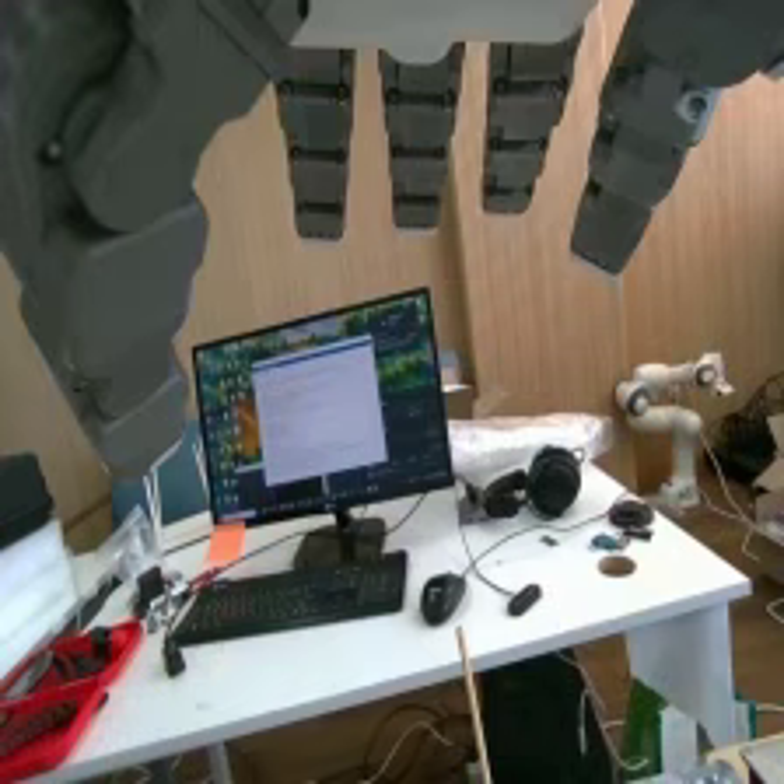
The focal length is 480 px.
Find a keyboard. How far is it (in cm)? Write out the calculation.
Location: (362, 589)
Endpoints: (186, 617), (404, 581)
Apparent size = √((404 - 186)² + (617 - 581)²) = 221 px
True size ≈ 43.0 cm
Distance = focal length × true size / apparent size = 480 × 43.0 / 221 = 93.4 cm
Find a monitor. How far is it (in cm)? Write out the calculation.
Location: (337, 411)
Endpoints: (203, 446), (443, 416)
Apparent size = √((443 - 203)² + (446 - 416)²) = 242 px
True size ≈ 54.1 cm
Distance = focal length × true size / apparent size = 480 × 54.1 / 242 = 107.3 cm
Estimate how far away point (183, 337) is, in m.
2.639
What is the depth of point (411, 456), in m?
1.021
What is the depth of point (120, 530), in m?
1.070
